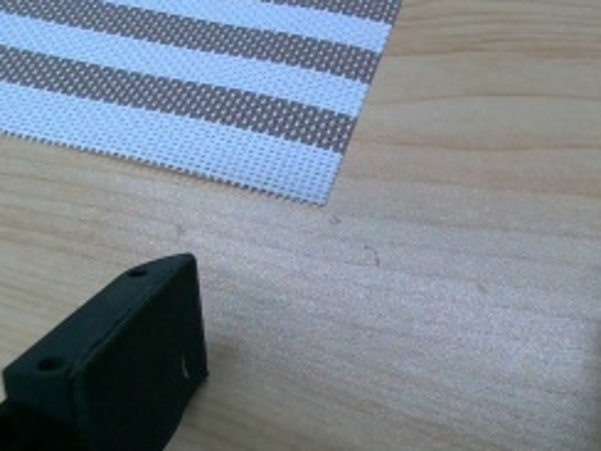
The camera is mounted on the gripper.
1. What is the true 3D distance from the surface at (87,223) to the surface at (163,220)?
about 17 millimetres
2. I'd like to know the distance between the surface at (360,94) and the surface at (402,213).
about 35 millimetres
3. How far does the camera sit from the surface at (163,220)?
about 121 millimetres
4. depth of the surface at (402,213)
about 114 millimetres
